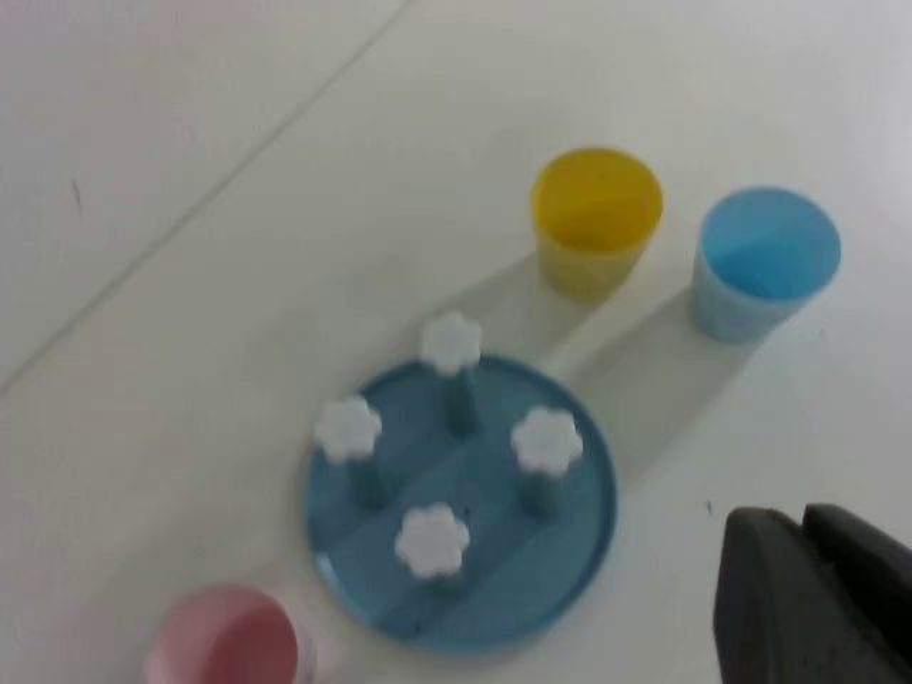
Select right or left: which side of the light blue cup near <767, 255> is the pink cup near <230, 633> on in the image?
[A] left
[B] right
[A]
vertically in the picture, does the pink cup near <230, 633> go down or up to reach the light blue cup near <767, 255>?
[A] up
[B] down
[A]
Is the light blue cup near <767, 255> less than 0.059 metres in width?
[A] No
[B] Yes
[A]
